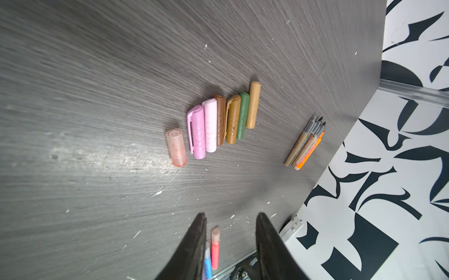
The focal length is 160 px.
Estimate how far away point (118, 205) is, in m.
0.158
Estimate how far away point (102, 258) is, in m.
0.173
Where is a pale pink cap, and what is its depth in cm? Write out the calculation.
Pixel: (175, 138)
Edge pixels: (173, 129), (181, 166)
Size in pixels = √((181 − 173)² + (166 − 129)²) = 38 px
Physical size ≈ 3.8 cm
Depth = focal length × physical size ÷ size in pixels = 160 × 3.8 ÷ 38 = 16.0 cm
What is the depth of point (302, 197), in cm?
64.4
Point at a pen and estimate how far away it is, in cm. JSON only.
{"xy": [306, 131], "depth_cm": 35.0}
